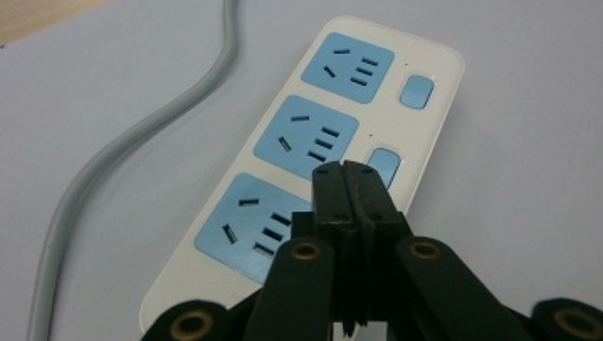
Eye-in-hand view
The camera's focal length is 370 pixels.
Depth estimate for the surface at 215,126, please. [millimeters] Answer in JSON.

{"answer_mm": 192}

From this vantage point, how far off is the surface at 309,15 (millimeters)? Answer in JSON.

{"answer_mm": 226}

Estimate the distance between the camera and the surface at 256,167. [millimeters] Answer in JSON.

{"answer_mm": 145}

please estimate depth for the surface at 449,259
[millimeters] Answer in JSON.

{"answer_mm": 68}

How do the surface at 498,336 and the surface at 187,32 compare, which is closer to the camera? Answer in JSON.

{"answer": "surface at 498,336"}

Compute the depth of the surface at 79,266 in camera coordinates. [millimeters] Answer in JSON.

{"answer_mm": 164}

